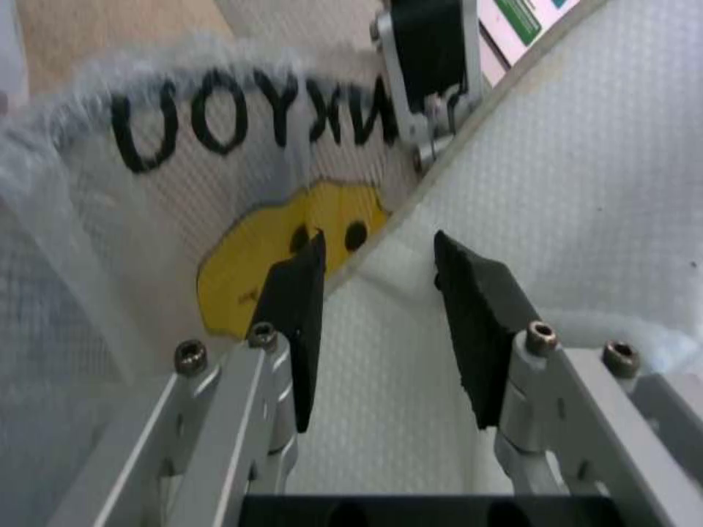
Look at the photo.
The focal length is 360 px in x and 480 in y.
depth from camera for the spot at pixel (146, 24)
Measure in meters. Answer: 0.710
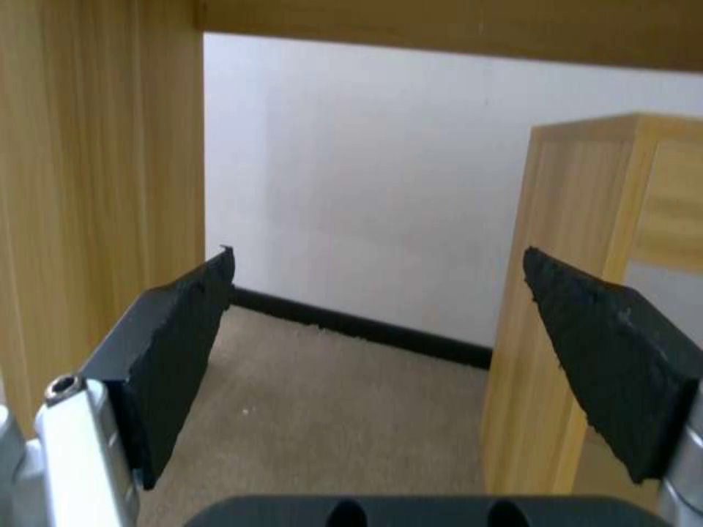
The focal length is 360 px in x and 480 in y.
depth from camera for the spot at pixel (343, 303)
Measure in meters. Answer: 0.969
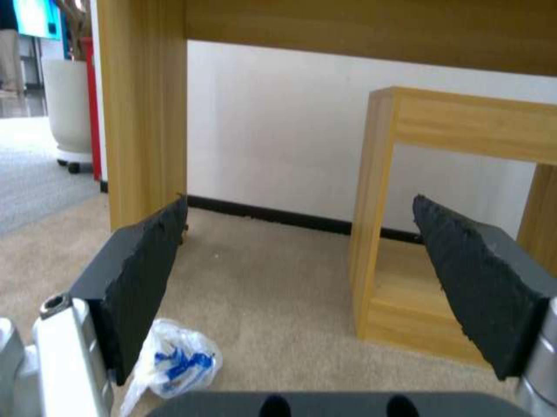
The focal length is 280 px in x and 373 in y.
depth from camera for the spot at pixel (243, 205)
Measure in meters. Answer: 1.268
